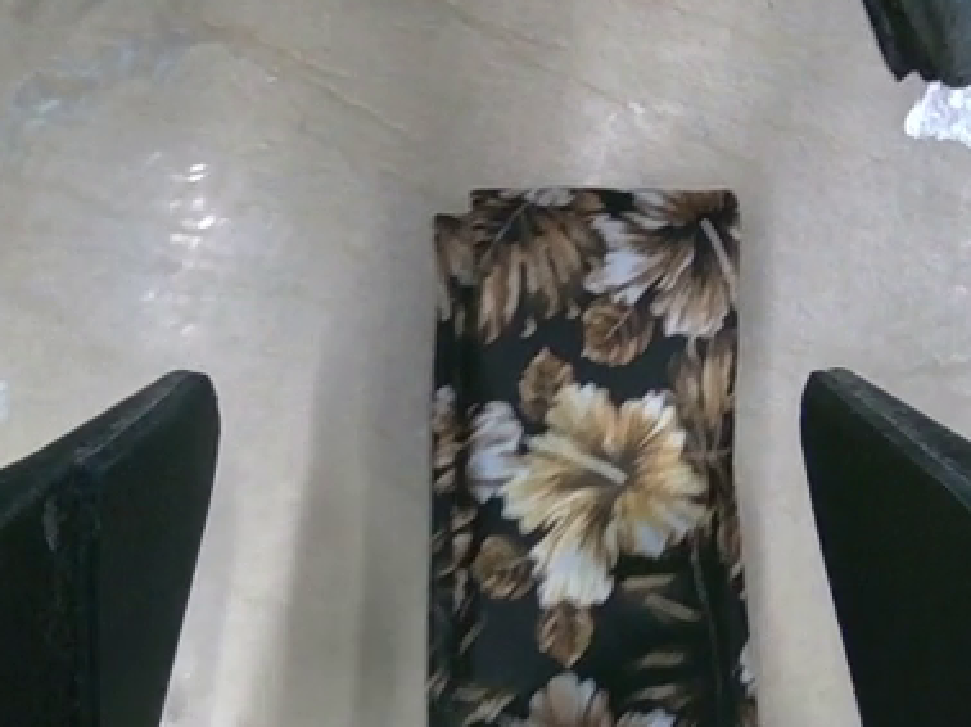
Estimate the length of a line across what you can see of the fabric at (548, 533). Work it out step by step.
Actual size ≈ 4.2 cm
Edge pixels: (432, 533), (738, 533)
Size in the image = 738 - 432 = 306 px
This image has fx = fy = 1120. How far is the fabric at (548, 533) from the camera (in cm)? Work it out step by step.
Depth = focal length * actual size / size in the image = 1120 * 4.2 / 306 = 15.4 cm
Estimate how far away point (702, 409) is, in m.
0.15
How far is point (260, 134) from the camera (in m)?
0.20
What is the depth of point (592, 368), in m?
0.15
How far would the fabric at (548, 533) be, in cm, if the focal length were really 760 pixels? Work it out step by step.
Depth = focal length * actual size / size in the image = 760 * 4.2 / 306 = 10.4 cm
